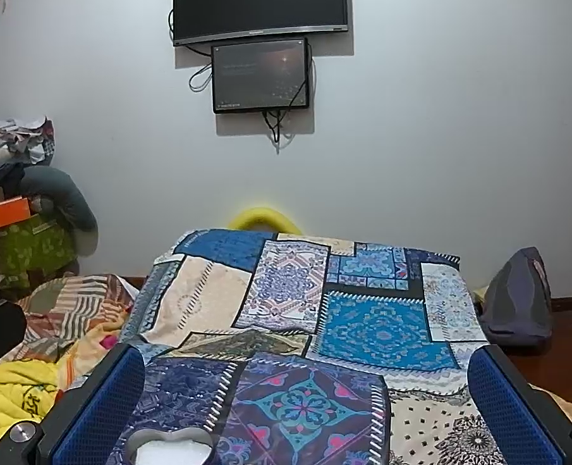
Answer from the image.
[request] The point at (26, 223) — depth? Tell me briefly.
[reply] Looks like 5 ft.
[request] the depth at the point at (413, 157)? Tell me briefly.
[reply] It's about 5 ft away.
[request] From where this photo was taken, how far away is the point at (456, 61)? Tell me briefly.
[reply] Roughly 5 ft from the viewpoint.
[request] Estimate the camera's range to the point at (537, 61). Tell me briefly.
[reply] About 4 ft from the camera.
